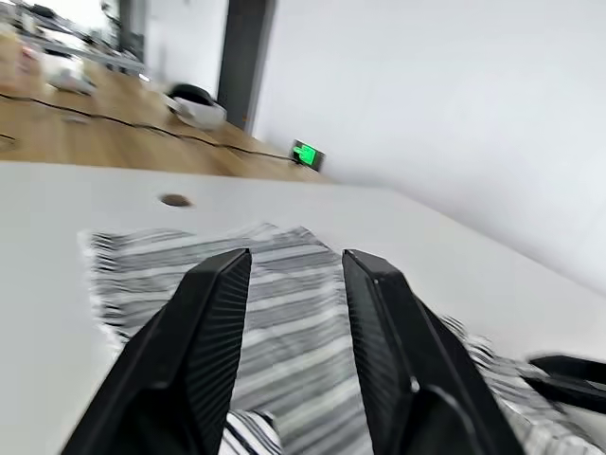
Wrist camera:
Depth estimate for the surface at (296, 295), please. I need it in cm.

It's roughly 31.7 cm from the lens.

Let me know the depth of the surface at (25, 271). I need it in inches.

9.3 in, roughly.

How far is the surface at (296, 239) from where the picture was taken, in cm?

It's about 43.6 cm away.

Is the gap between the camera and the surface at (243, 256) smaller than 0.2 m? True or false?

true

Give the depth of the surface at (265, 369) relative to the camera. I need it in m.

0.223 m, roughly.

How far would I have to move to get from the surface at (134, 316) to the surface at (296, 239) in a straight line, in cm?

It comes to 24.7 cm.

